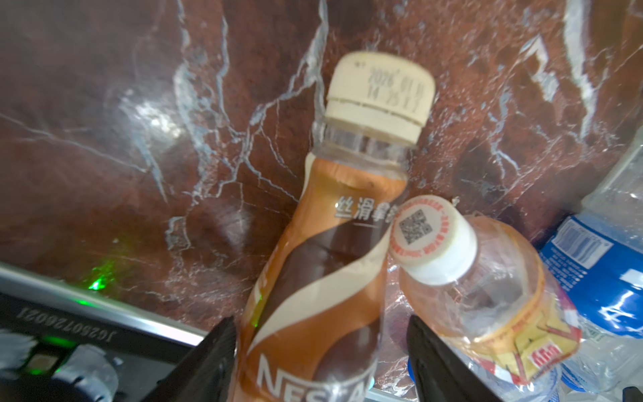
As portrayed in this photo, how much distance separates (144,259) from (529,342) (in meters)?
0.166

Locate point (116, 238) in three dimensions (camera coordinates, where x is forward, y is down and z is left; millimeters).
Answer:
(91, 14, 82)

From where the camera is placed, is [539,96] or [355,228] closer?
[355,228]

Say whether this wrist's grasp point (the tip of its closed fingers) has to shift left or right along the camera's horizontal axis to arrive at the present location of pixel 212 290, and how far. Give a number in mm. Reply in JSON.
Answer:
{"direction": "left", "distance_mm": 55}

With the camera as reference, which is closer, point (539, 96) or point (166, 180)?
point (166, 180)

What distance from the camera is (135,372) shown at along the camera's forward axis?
119mm

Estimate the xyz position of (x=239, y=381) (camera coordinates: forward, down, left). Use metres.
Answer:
(0.077, 0.058, 0.028)

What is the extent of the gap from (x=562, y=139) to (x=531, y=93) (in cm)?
4.4

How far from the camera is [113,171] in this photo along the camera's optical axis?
80 mm

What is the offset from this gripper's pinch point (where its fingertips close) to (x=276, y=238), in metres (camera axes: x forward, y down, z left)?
(0.017, -0.033, 0.021)

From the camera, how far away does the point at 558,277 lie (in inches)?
5.96

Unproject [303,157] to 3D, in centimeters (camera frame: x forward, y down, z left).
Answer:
(9.5, -1.7, 0.7)

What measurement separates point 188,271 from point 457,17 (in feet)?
0.494

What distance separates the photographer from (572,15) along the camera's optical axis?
3.77 inches

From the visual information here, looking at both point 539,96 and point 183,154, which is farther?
point 539,96

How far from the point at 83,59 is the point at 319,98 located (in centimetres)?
7.1

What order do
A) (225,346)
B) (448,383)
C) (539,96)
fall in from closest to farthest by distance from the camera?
(448,383) → (225,346) → (539,96)

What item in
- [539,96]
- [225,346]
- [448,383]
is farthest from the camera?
[539,96]

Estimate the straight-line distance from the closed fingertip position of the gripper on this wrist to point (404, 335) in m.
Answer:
0.135

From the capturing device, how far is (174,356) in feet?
0.394

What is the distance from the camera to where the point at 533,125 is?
11.9 cm

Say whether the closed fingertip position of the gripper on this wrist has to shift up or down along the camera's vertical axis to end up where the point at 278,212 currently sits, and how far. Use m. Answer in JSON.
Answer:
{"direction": "up", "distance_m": 0.046}

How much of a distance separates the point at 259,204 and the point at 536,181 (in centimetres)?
16.7

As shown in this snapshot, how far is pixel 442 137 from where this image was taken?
108 mm

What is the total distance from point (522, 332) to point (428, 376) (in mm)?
46

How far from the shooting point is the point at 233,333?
0.299ft

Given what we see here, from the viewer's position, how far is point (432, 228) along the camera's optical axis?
0.297 ft
